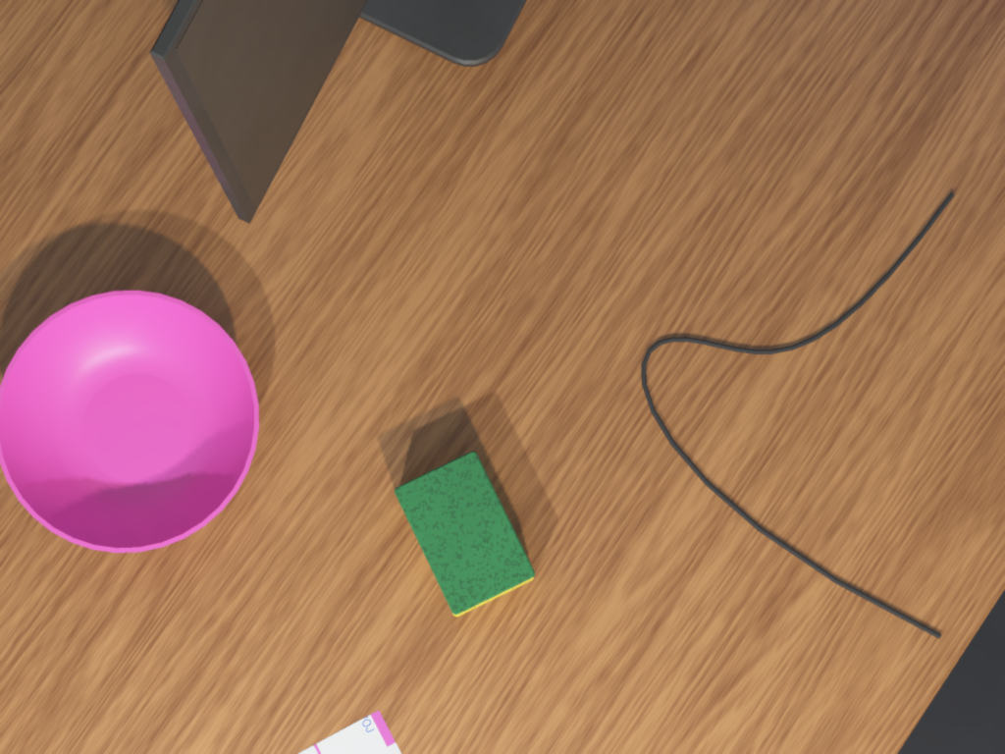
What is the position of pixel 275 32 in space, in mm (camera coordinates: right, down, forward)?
(-127, -193, 1176)

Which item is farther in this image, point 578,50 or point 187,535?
point 578,50

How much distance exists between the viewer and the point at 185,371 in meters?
1.420

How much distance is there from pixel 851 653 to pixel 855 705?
0.113 feet

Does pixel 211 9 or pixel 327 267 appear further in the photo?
pixel 327 267

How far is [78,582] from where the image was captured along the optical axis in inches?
55.32

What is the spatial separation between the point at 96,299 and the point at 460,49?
0.304 meters

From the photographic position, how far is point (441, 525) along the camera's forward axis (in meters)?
1.374

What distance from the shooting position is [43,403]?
1406 millimetres

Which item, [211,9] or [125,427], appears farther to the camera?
[125,427]

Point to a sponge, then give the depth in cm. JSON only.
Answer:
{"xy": [464, 533], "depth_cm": 137.3}

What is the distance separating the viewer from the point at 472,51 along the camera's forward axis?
1.450m

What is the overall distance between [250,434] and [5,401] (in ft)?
0.535

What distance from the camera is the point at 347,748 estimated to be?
4.558 feet

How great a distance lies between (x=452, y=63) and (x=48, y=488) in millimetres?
401

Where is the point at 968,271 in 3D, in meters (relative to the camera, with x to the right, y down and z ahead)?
(0.320, -0.072, 1.439)

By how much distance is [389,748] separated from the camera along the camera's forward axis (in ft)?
4.559

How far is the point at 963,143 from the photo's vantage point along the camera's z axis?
1.453 m
